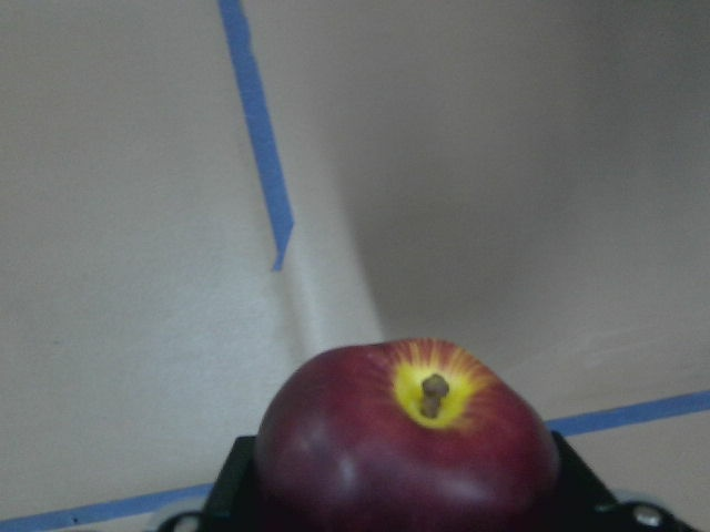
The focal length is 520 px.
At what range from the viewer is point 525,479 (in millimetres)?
120

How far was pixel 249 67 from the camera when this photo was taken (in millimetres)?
220

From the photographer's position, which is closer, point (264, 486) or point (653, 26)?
point (264, 486)

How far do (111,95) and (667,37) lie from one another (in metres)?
0.237

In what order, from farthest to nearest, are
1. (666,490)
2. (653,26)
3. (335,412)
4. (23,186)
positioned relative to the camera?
(666,490) → (23,186) → (653,26) → (335,412)

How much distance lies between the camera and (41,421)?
0.259m

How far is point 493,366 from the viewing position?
245 mm

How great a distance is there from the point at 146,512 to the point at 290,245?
0.161 metres

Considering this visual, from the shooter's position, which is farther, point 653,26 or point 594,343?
point 594,343

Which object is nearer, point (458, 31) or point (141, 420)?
point (458, 31)

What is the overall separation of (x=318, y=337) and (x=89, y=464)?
0.138m

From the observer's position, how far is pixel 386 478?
11.2cm

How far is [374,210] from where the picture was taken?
0.759 feet

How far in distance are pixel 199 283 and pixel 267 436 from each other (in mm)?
127

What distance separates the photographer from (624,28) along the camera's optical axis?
21.2 cm

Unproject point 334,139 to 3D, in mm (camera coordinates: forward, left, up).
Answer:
(225, 10, 56)

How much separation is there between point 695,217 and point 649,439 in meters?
0.109

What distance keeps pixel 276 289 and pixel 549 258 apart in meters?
0.126

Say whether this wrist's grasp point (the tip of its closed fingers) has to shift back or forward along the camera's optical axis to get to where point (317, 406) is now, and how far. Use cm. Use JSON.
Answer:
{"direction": "back", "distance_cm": 3.6}

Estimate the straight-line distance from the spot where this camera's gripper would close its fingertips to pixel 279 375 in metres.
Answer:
0.102

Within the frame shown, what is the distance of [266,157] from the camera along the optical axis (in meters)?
0.228

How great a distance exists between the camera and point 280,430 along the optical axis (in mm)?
127

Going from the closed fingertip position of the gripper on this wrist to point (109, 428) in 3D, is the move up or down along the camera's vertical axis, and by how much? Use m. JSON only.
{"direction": "down", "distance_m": 0.024}

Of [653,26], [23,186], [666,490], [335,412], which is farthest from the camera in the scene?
[666,490]

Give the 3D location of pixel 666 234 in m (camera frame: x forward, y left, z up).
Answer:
(0.230, -0.138, 0.014)

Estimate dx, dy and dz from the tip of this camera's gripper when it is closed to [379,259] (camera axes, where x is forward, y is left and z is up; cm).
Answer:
(7.6, 0.1, 6.0)

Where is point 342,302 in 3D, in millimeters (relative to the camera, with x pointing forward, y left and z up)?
(241, 7, -17)
